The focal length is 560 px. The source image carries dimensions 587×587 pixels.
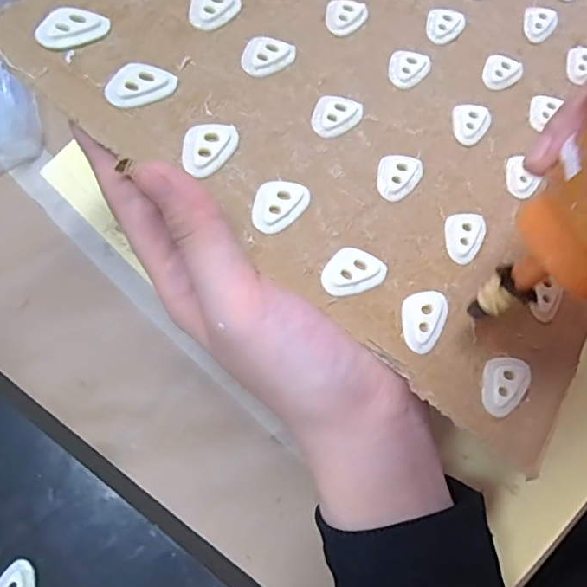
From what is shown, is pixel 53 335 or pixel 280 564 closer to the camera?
pixel 280 564

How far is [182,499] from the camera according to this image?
0.27 m

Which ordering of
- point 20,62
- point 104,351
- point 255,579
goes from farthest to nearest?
point 104,351, point 255,579, point 20,62

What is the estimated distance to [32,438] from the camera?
0.25 m

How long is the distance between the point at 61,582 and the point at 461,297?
20.2 cm

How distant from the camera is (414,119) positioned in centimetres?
24.0

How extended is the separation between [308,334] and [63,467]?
0.14 m

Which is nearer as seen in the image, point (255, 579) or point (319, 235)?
point (319, 235)

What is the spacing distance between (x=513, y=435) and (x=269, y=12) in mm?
193

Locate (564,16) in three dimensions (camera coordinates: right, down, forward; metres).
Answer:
(0.140, -0.143, 0.291)

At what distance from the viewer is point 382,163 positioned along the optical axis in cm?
22.5

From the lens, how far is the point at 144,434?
0.27m

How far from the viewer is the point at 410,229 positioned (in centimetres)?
21.8

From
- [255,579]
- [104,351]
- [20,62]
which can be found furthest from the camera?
[104,351]

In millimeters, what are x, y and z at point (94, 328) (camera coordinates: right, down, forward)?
(-103, 18, 293)

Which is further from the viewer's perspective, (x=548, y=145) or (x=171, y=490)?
(x=171, y=490)

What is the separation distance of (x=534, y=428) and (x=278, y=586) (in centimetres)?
13.8

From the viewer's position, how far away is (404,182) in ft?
0.73

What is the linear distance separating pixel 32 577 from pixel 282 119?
8.47 inches

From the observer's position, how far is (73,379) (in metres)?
0.28

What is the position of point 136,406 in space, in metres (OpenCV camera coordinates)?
(-0.077, 0.056, 0.278)

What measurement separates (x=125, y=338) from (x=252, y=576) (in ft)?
0.43

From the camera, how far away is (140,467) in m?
0.27
